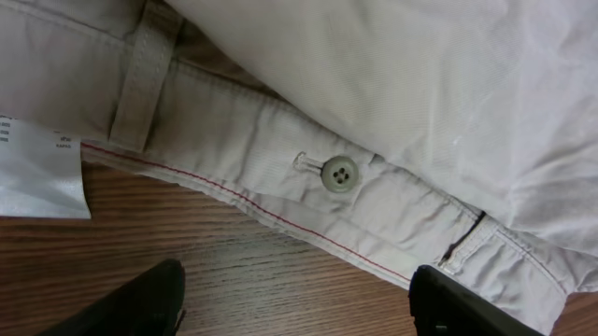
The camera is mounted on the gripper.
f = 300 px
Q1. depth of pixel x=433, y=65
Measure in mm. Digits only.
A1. 123

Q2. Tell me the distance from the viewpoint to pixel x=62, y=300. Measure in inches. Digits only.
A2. 5.5

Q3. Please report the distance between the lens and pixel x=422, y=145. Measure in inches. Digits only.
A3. 5.2

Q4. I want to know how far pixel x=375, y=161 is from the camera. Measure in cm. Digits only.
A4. 15.5

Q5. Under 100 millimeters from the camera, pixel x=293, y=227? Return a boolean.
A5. False

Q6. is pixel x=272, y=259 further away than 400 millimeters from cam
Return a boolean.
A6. False

